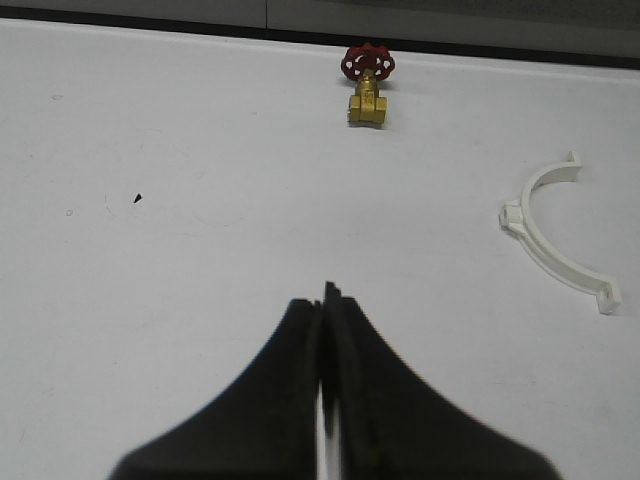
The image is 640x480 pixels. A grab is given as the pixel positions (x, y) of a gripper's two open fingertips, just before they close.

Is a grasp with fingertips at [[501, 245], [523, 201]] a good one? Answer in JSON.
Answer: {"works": false, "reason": "finger_hits_object"}

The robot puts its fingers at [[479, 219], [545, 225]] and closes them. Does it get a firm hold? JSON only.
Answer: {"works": true}

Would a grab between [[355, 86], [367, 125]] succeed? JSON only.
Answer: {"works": false, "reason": "finger_hits_object"}

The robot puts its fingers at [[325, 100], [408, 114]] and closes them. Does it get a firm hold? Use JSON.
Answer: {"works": true}

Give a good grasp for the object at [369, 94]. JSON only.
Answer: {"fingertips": [[344, 89], [388, 95]]}

